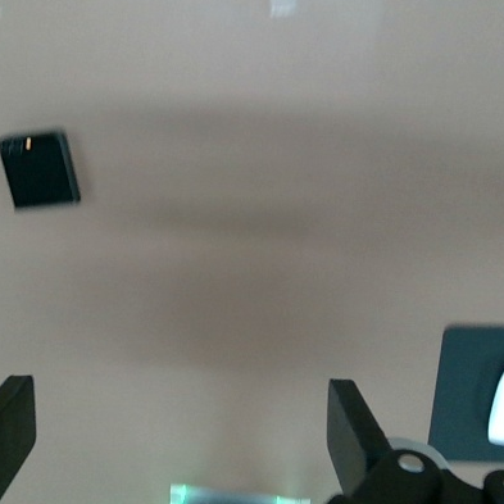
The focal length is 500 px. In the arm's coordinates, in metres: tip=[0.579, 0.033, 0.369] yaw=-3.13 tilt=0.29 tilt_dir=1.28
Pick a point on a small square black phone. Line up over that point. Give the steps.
Small square black phone: pixel (37, 163)
Going straight down, the gripper lands at: (235, 131)
Error right in the image ≈ -0.209 m
Error up in the image ≈ -0.031 m
Image right, in the arm's axes = (cos(yaw), sin(yaw)) = (cos(-3.13), sin(-3.13)) = (-1.000, -0.012)
Image up, in the arm's axes = (-sin(yaw), cos(yaw)) = (0.012, -1.000)
Move = error right × image right + error up × image up = -0.209 × (-1.000, -0.012) + (-0.031) × (0.012, -1.000) = (0.209, 0.034) m
Target = tip + move = (0.579, 0.033) + (0.209, 0.034) = (0.788, 0.067) m
Distance to move = √(0.209² + 0.034²) = 0.212 m
Lined up already (within 0.02 m)? 0.212 ≥ 0.02, so no
